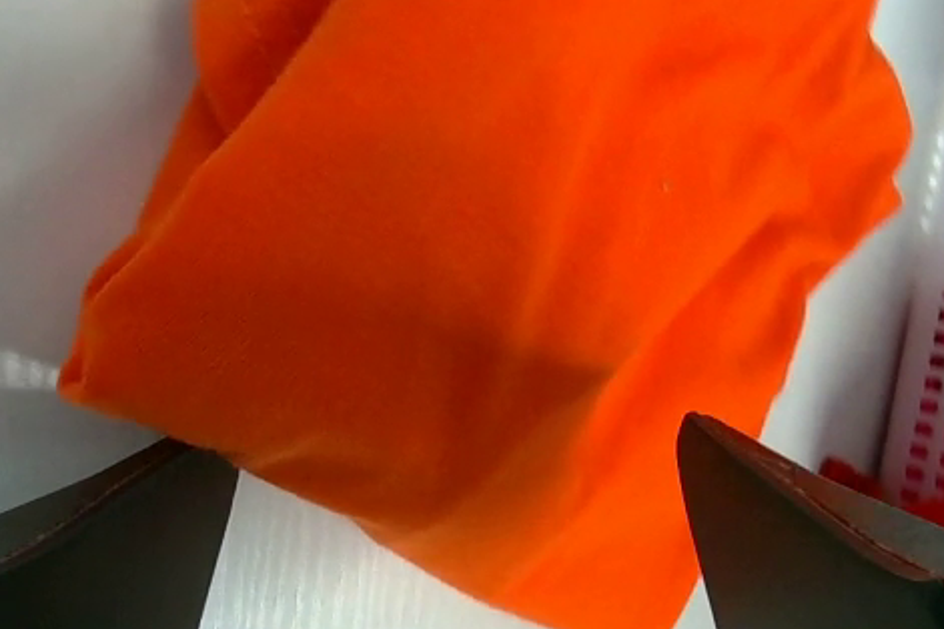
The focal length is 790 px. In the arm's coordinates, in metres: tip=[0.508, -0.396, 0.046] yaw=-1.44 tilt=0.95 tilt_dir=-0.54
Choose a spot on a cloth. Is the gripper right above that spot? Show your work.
Cloth: pixel (544, 121)
Where the gripper would land: (433, 441)
Gap right in the picture ≈ 0.014 m
Gap up in the picture ≈ 0.059 m
Picture right, in the arm's axes = (cos(yaw), sin(yaw)) = (cos(-1.44), sin(-1.44)) = (0.130, -0.991)
Picture up, in the arm's axes = (-sin(yaw), cos(yaw)) = (0.991, 0.130)
Move = gap right × picture right + gap up × picture up = 0.014 × (0.130, -0.991) + 0.059 × (0.991, 0.130) = (0.060, -0.006) m
New position = tip + move = (0.508, -0.396) + (0.060, -0.006) = (0.568, -0.402) m
Length of the move = √(0.060² + (-0.006)²) = 0.060 m
Lined up (within 0.02 m)? 0.060 ≥ 0.02, so no
